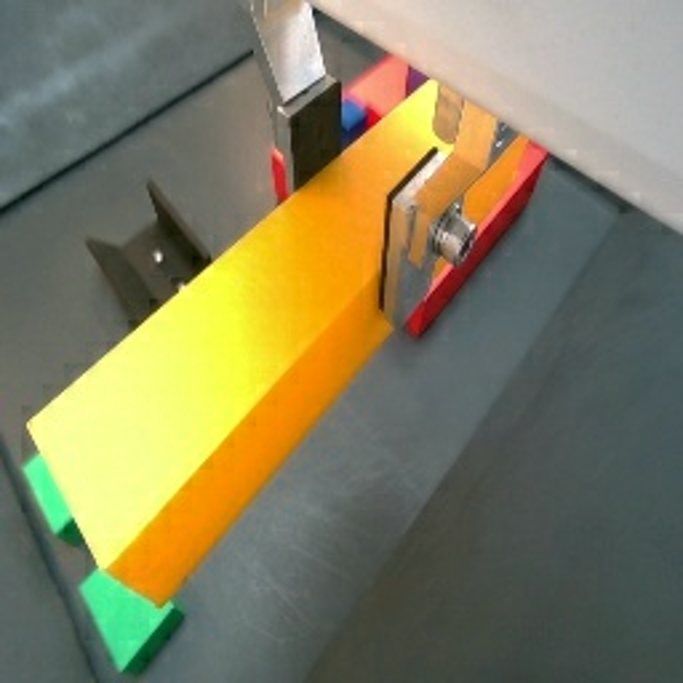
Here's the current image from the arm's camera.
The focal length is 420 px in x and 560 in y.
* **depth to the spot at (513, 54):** 6.1 centimetres.
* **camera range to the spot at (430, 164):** 12.3 centimetres.
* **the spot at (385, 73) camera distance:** 54.1 centimetres.
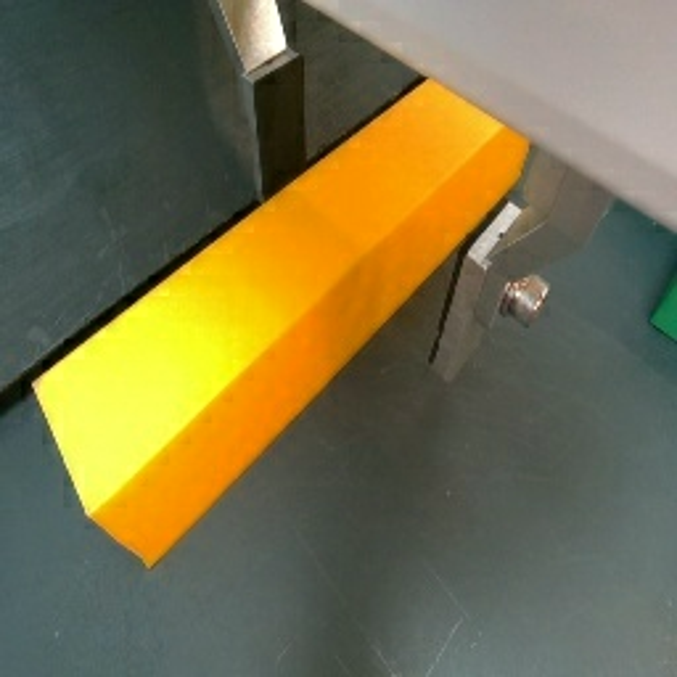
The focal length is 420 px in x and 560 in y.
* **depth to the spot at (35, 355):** 14.5 centimetres.
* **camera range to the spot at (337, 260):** 12.6 centimetres.
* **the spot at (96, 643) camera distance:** 11.3 centimetres.
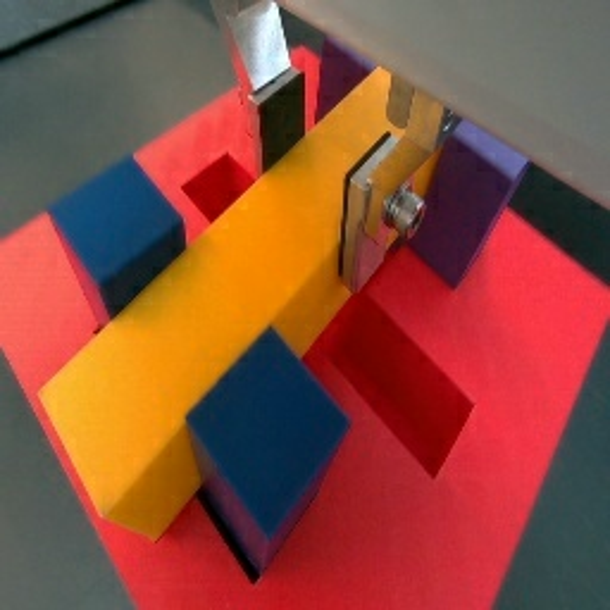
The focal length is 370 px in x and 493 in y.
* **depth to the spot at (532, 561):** 18.7 centimetres.
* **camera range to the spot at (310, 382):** 10.5 centimetres.
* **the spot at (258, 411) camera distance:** 10.1 centimetres.
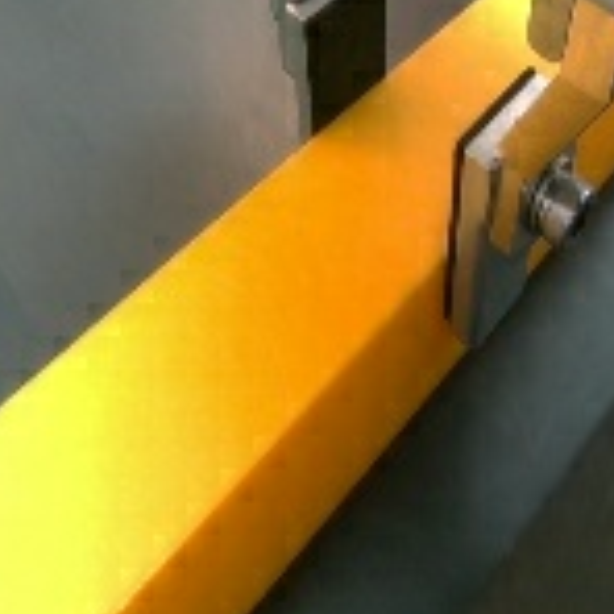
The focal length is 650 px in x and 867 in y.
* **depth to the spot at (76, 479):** 10.2 centimetres.
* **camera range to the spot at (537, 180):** 10.1 centimetres.
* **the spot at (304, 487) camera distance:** 11.7 centimetres.
